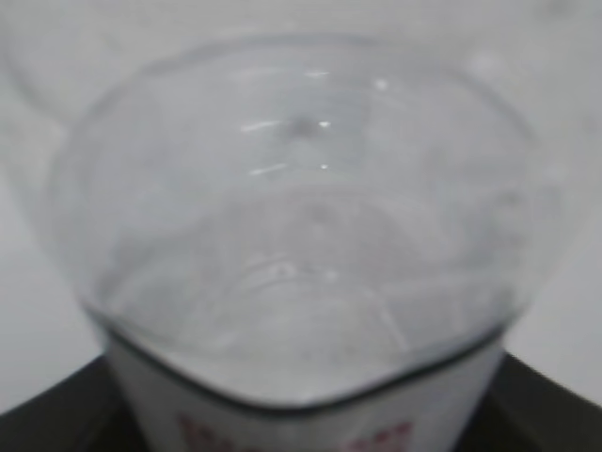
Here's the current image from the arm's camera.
**Depth estimate for the spot at (36,339), please.**
294 millimetres

**Depth estimate for the spot at (51,324), please.**
304 millimetres

**Depth estimate for the spot at (33,342), please.**
292 millimetres

**Depth estimate for the spot at (17,301), please.**
311 millimetres

**Depth estimate for the spot at (101,412), please.**
67 millimetres

